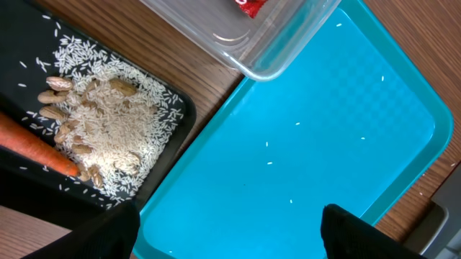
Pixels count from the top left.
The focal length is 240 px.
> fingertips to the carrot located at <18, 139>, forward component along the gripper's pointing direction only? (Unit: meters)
Around 0.129 m forward.
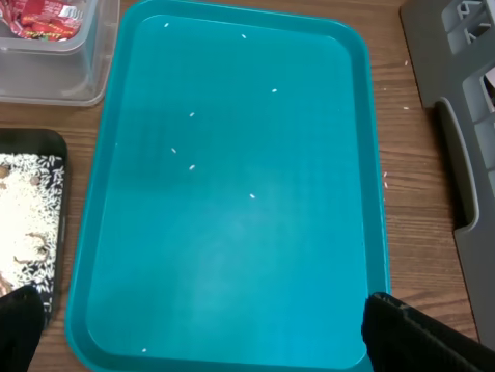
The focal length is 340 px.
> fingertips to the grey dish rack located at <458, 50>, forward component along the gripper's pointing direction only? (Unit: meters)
Around 0.332 m forward.
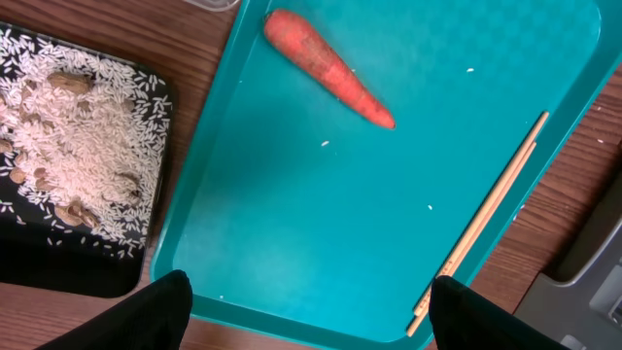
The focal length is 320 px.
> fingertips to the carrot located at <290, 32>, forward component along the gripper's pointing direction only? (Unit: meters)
Around 0.167 m forward.
